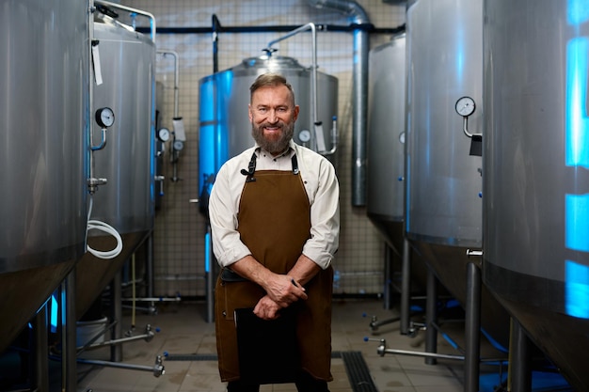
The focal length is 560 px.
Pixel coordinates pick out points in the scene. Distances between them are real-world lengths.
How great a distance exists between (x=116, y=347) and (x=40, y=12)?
93.3 inches

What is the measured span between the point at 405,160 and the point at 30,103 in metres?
1.97

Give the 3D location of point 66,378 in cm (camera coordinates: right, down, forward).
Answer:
(-103, 82, 253)

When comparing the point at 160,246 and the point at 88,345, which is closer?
the point at 88,345

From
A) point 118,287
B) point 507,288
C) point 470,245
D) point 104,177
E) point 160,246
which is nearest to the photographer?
point 507,288

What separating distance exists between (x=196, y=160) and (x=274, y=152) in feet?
10.4

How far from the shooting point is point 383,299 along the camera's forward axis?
5035 millimetres

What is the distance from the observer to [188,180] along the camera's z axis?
16.5ft

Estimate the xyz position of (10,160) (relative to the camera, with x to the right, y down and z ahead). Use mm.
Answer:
(-743, -94, 1469)

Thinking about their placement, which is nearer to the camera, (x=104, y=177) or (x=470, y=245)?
(x=470, y=245)

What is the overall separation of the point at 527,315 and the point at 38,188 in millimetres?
1371

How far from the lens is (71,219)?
1.79m

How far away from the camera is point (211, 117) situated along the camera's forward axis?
4258 mm

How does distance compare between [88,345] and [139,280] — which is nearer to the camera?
[88,345]

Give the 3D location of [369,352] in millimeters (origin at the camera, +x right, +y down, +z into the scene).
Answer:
(480, 1003, 3602)

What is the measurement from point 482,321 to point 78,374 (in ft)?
7.27

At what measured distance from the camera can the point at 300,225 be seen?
1935mm

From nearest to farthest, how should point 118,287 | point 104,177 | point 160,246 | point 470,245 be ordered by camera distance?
1. point 470,245
2. point 104,177
3. point 118,287
4. point 160,246

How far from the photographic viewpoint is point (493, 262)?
62.1 inches

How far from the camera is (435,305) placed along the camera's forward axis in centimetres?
334

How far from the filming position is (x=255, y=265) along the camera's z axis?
6.10ft

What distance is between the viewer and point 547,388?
2.85 meters

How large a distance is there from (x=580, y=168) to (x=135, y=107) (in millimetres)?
2398
